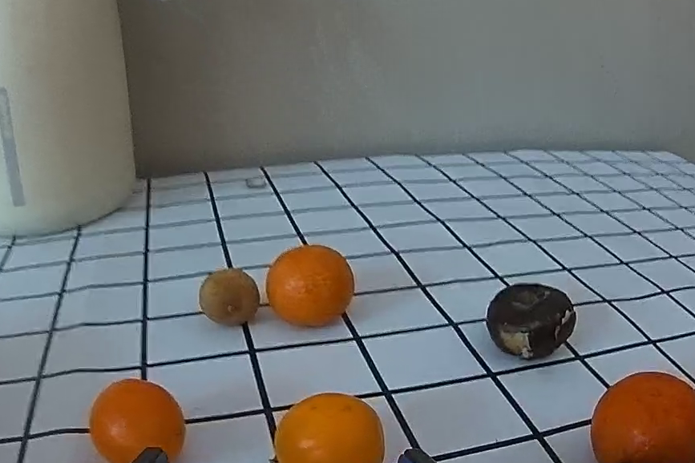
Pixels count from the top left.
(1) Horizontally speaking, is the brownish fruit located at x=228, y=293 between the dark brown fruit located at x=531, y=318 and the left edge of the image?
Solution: yes
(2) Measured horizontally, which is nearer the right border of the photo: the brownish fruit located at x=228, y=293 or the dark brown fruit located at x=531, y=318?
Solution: the dark brown fruit
